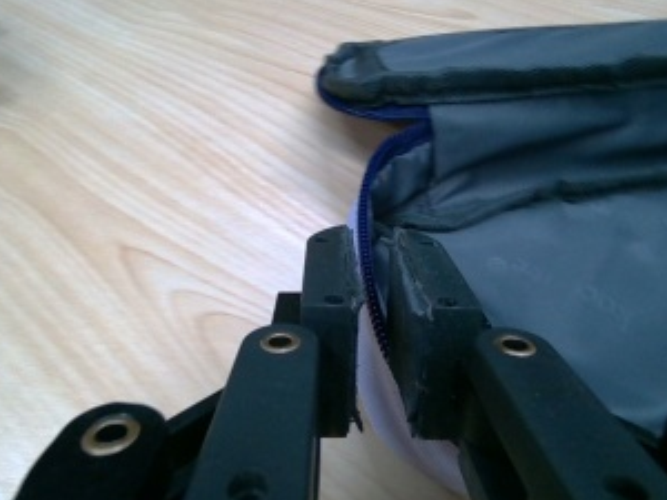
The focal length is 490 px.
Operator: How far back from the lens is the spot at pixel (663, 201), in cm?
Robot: 18.4 cm
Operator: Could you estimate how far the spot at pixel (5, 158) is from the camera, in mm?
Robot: 216 mm
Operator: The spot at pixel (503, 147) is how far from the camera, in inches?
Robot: 7.2 in
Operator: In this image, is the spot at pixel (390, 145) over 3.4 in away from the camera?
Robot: yes
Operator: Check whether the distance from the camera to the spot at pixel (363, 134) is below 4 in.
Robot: no
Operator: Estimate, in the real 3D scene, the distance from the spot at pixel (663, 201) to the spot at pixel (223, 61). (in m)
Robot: 0.214 m
